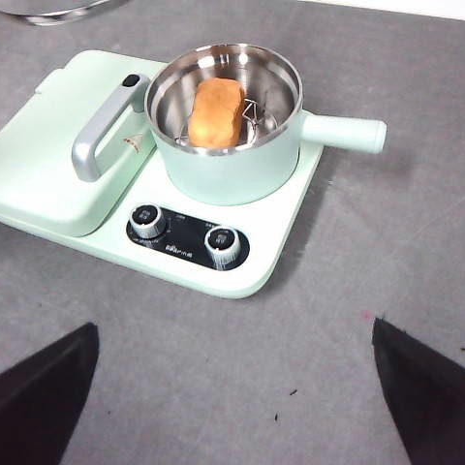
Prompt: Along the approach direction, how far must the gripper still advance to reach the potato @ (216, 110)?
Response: 33.1 cm.

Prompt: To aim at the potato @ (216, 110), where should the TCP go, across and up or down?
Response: Left by 1.8 cm and up by 2.8 cm.

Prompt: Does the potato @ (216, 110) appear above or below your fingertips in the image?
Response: Above.

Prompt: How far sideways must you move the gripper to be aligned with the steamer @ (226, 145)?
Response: Left by 0.9 cm.

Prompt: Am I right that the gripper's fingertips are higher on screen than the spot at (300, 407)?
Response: Yes.

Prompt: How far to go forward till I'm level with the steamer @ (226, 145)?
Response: 32.3 cm.

